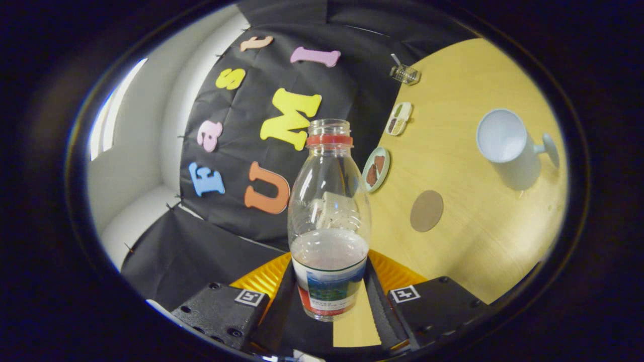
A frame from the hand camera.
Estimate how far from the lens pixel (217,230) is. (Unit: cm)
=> Maybe 97.4 cm.
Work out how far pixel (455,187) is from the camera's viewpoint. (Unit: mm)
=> It's about 252 mm away.
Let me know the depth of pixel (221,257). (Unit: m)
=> The camera is 0.823 m from pixel (221,257).
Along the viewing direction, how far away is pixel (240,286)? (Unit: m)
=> Its depth is about 0.076 m.
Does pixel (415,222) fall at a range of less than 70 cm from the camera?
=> Yep
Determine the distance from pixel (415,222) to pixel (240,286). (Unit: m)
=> Roughly 0.365 m in a straight line.
